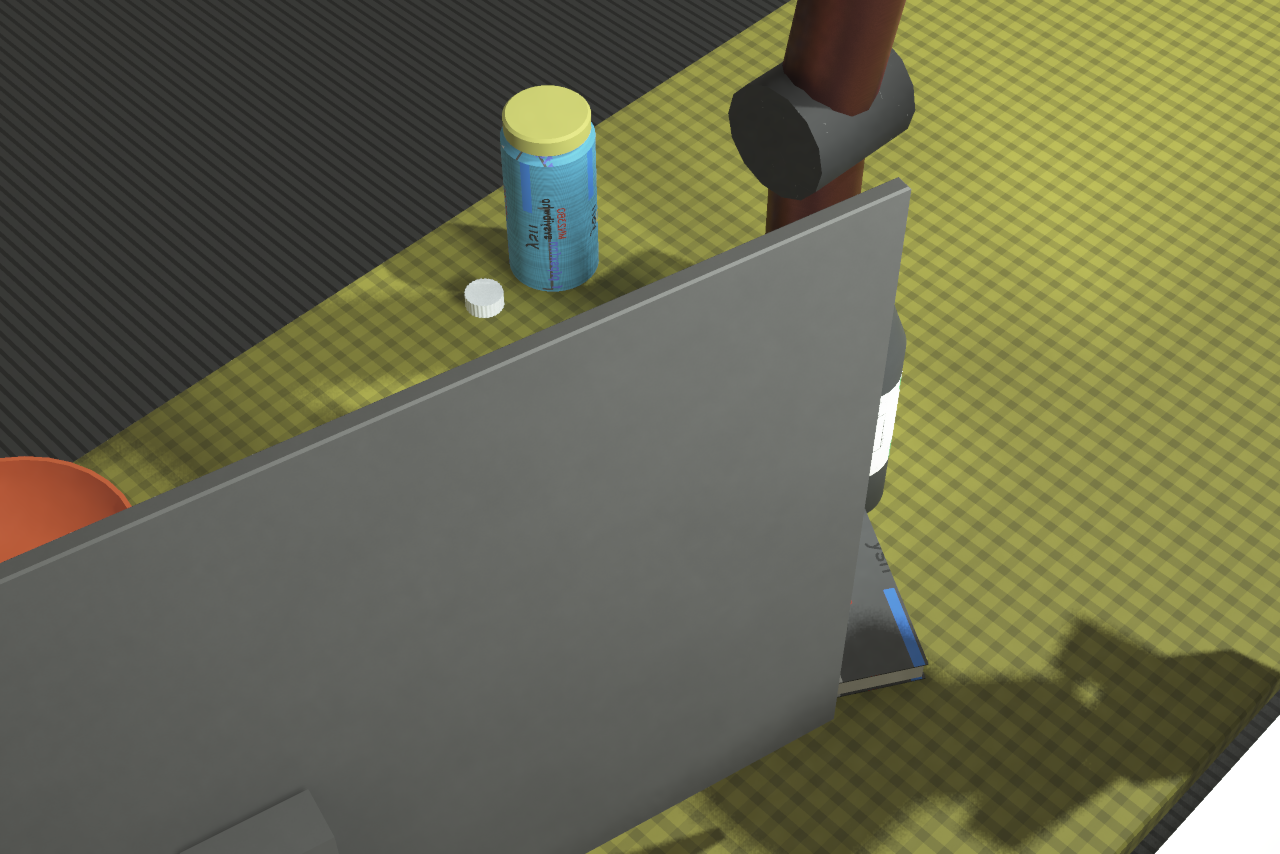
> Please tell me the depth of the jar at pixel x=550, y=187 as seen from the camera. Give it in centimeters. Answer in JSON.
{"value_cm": 123.0}
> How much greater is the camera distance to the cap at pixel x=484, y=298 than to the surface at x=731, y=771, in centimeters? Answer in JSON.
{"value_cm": 34.7}
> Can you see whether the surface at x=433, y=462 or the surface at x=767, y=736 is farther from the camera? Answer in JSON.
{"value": "surface at x=767, y=736"}
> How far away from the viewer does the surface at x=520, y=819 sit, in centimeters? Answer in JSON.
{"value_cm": 85.6}
